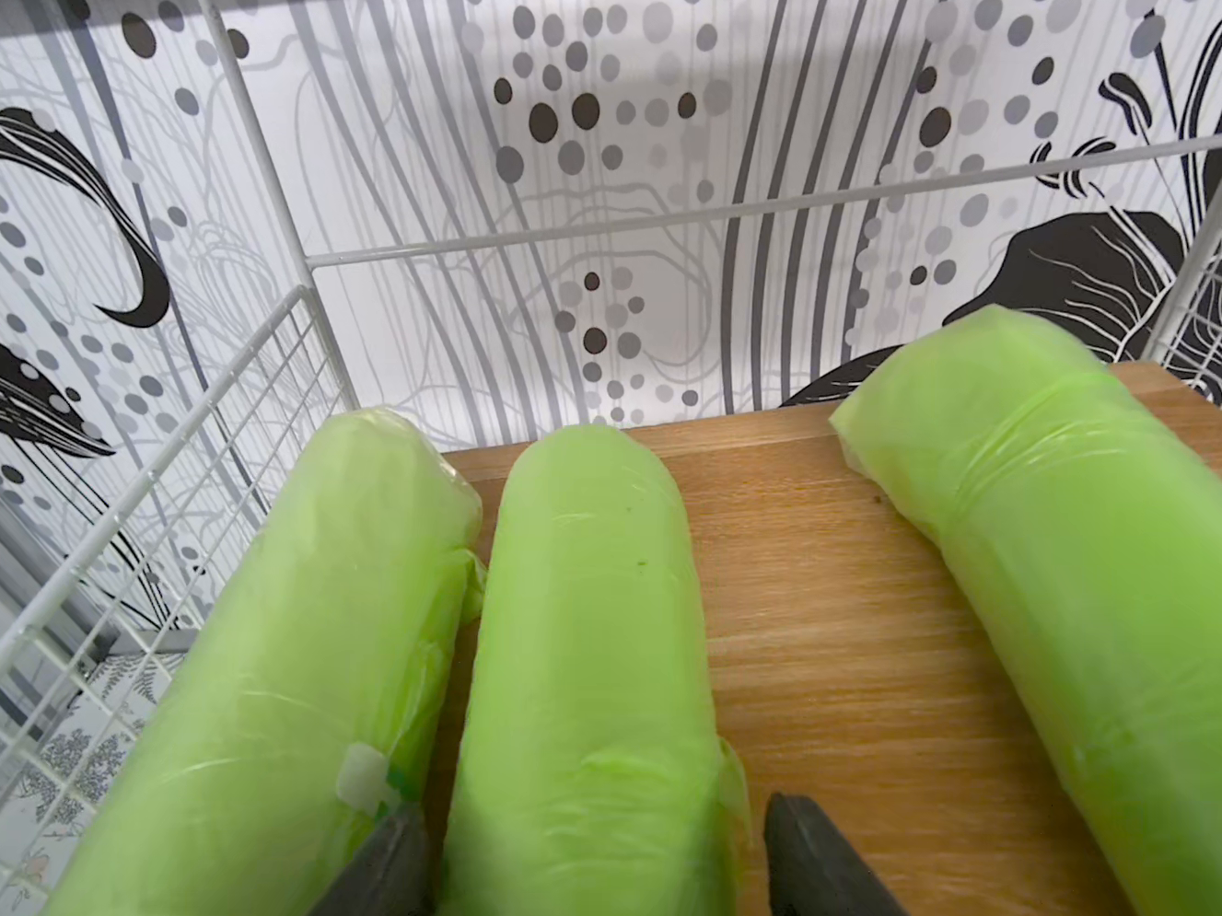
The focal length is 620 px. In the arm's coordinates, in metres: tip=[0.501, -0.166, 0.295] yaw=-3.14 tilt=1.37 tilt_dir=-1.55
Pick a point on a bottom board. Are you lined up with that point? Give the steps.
Bottom board: at (872, 716)
Spot straight below the gripper: (592, 825)
Offset right in the image ≈ 0.061 m
Offset up in the image ≈ 0.036 m
Image right, in the arm's axes = (cos(yaw), sin(yaw)) = (cos(-3.14), sin(-3.14)) = (-1.000, -0.002)
Image up, in the arm's axes = (-sin(yaw), cos(yaw)) = (0.002, -1.000)
Move = offset right · image right + offset up · image up = 0.061 · (-1.000, -0.002) + 0.036 · (0.002, -1.000) = (-0.061, -0.036) m
Goal = tip + move = (0.501, -0.166) + (-0.061, -0.036) = (0.440, -0.202) m
Distance to move = √((-0.061)² + (-0.036)²) = 0.071 m
Lined up (within 0.02 m)? 0.071 ≥ 0.02, so no
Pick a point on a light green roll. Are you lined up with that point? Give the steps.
Light green roll: at (308, 689)
Spot straight below the gripper: (592, 825)
Offset right in the image ≈ -0.051 m
Offset up in the image ≈ 0.020 m
Image right, in the arm's axes = (cos(yaw), sin(yaw)) = (cos(-3.14), sin(-3.14)) = (-1.000, -0.002)
Image up, in the arm's axes = (-sin(yaw), cos(yaw)) = (0.002, -1.000)
Move = offset right · image right + offset up · image up = -0.051 · (-1.000, -0.002) + 0.020 · (0.002, -1.000) = (0.051, -0.020) m
Goal = tip + move = (0.501, -0.166) + (0.051, -0.020) = (0.552, -0.186) m
Distance to move = √(0.051² + (-0.020)²) = 0.055 m
Lined up (within 0.02 m)? 0.055 ≥ 0.02, so no
